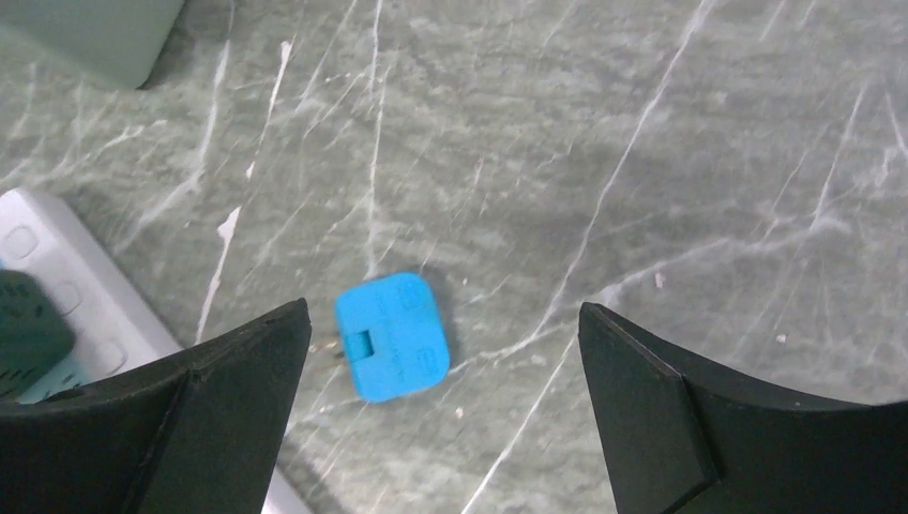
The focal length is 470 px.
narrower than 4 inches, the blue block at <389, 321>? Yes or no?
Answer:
Yes.
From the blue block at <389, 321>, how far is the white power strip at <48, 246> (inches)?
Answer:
7.6 inches.
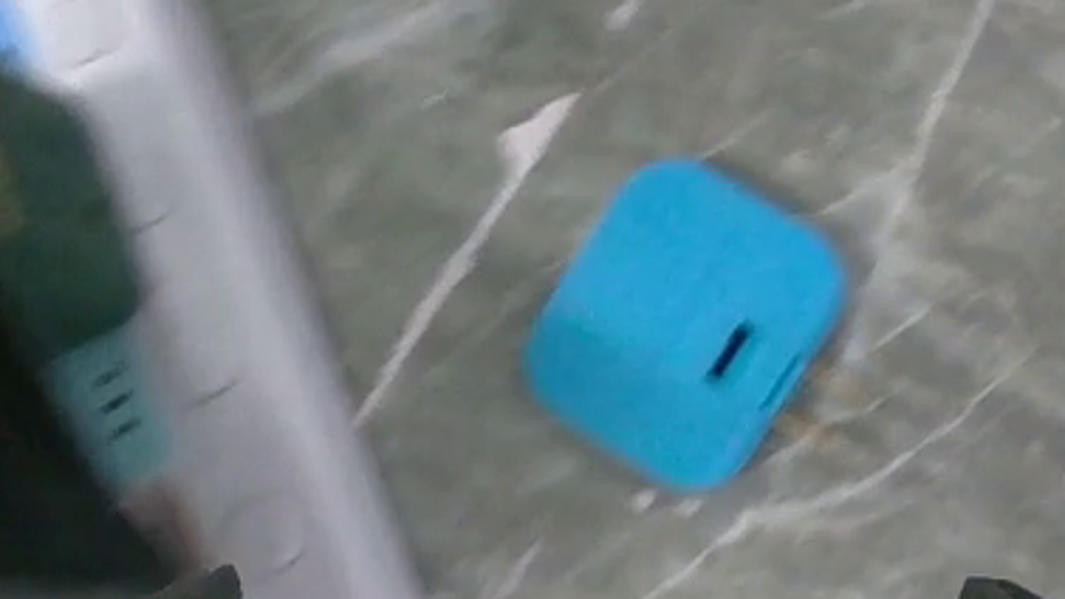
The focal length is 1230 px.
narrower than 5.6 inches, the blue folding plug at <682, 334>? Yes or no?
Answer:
Yes.
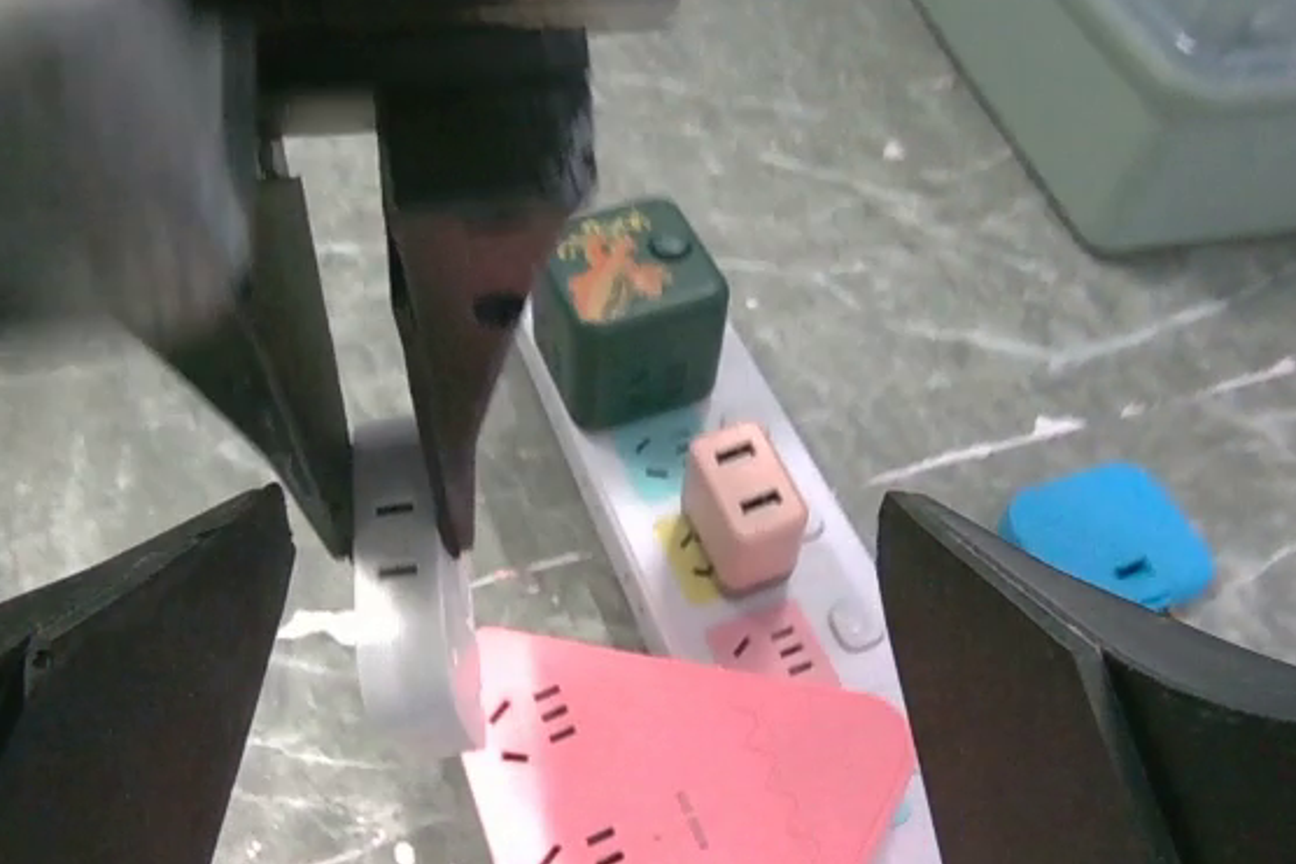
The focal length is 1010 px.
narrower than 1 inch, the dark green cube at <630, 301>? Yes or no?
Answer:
No.
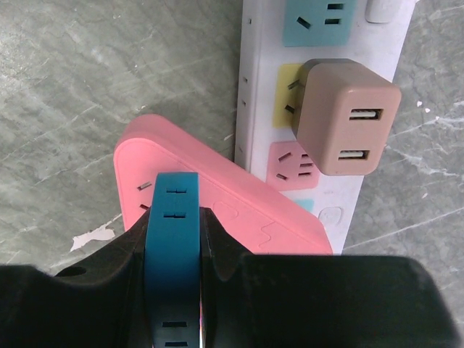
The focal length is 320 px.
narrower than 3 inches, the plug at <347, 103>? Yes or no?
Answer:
Yes.
